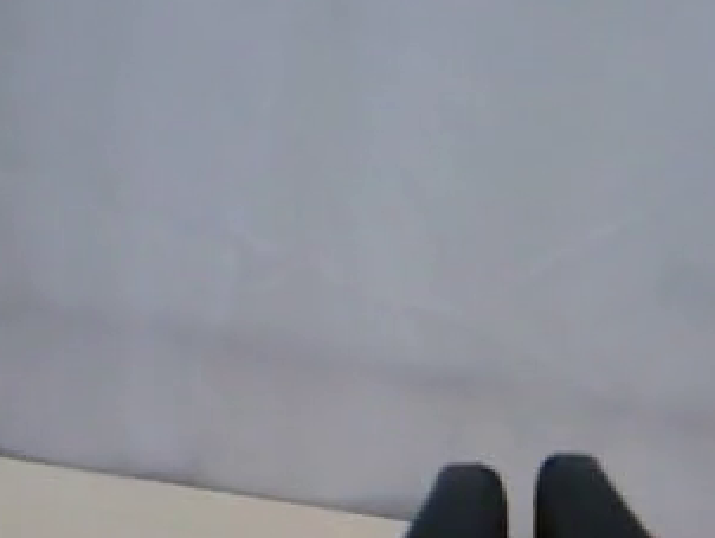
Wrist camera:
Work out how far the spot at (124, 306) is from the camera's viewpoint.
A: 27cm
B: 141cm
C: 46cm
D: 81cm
D
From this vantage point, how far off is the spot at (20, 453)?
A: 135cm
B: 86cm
B
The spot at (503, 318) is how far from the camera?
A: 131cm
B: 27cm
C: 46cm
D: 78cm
D
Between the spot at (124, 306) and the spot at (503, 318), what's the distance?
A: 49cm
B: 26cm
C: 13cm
B
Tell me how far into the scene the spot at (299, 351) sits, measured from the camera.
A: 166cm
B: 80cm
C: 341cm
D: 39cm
B
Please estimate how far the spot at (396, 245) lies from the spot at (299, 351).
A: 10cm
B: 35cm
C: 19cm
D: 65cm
A
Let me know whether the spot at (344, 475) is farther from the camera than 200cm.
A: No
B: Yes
A
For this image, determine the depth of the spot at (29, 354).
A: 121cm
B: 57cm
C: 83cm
C
